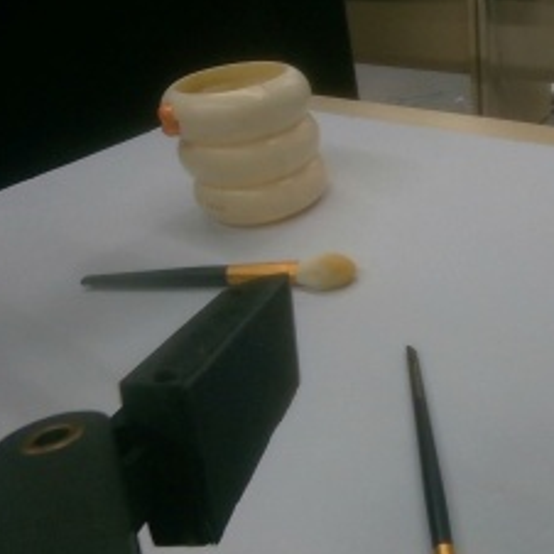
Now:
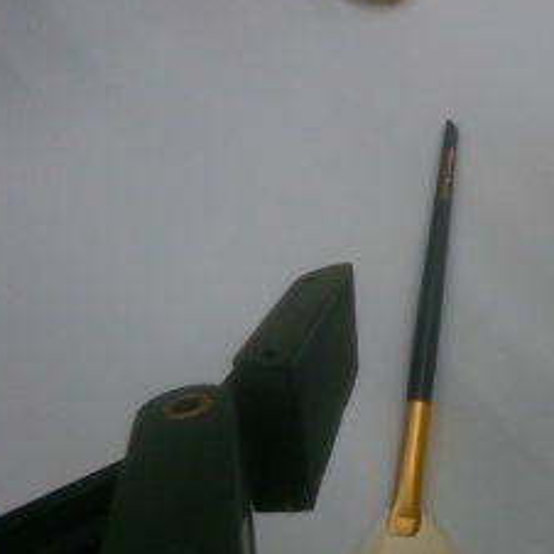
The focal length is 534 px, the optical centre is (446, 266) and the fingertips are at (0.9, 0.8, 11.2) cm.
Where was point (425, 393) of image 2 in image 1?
[445, 537]
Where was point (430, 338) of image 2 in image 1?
[437, 494]
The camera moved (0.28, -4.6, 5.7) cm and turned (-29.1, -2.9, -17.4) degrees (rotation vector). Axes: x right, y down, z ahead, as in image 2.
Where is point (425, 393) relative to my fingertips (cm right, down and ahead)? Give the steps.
Match in image 1: (445, 537)
Lens distortion: small
Without the rotation = (445, 537) rotated by (29.1, 2.9, 17.4) degrees = (437, 242)
Disparity in y = 242 - 393 = -151 px
Pixels from centre = 242 - 266 = -24 px
Depth = (focal length * move down - pixels from centre * move ahead) / disparity = (534 * (-4.6) - (-24) * 5.7) / (-151) = (-2456.4 - (-136.8)) / (-151) = -2319.6 / (-151) = 15.4 cm
Right of the camera = (x - centre x) * depth / focal length = (425 - 446) * 15.4 / 534 = -0.6 cm
Down from the camera = (y - centre y) * depth / focal length = (393 - 266) * 15.4 / 534 = 3.7 cm
Offset = (right, down, depth) - fingertips = (-0.6, 3.7, 15.4) - (0.9, 0.8, 11.2) = (-1.5, 2.9, 4.2) cm
Would closing now pinch that exact spot? no
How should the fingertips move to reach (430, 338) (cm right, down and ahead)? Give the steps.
Match in image 1: (437, 494)
Lens distortion: small
Without the rotation = (437, 494) rotated by (29.1, 2.9, 17.4) degrees = (441, 206)
Disparity in y = 206 - 338 = -132 px
Pixels from centre = 206 - 266 = -60 px
Depth = (focal length * move down - pixels from centre * move ahead) / disparity = (534 * (-4.6) - (-60) * 5.7) / (-132) = (-2456.4 - (-342)) / (-132) = -2114.4 / (-132) = 16.0 cm
Right of the camera = (x - centre x) * depth / focal length = (430 - 446) * 16.0 / 534 = -0.5 cm
Down from the camera = (y - centre y) * depth / focal length = (338 - 266) * 16.0 / 534 = 2.2 cm
Offset = (right, down, depth) - fingertips = (-0.5, 2.2, 16.0) - (0.9, 0.8, 11.2) = (-1.4, 1.4, 4.8) cm
Would closing now pinch that exact spot? no
